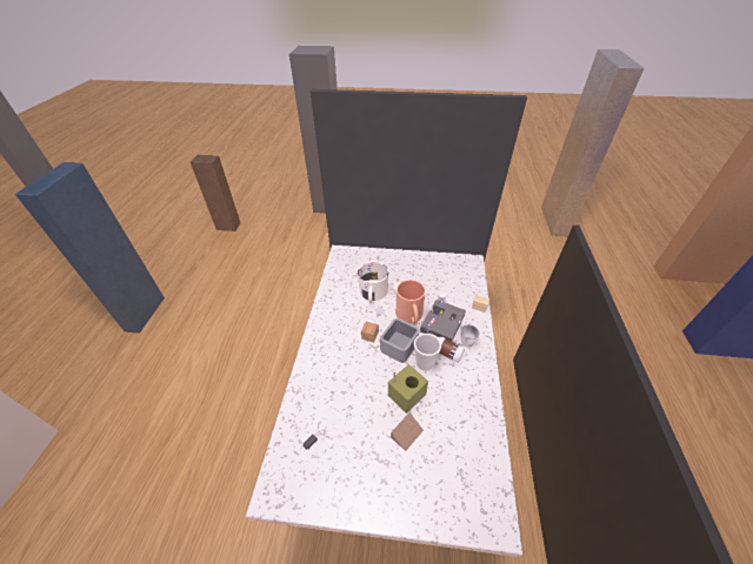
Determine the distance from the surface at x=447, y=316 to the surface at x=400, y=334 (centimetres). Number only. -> 15
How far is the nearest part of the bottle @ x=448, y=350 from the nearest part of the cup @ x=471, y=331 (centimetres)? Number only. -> 2
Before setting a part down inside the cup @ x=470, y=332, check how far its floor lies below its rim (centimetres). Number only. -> 4
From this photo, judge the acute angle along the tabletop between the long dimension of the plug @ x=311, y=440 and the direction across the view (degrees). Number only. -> 48
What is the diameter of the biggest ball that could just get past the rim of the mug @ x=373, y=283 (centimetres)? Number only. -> 9
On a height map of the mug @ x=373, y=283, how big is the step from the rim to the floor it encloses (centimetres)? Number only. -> 8
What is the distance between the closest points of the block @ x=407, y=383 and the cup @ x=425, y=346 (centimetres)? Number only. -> 4
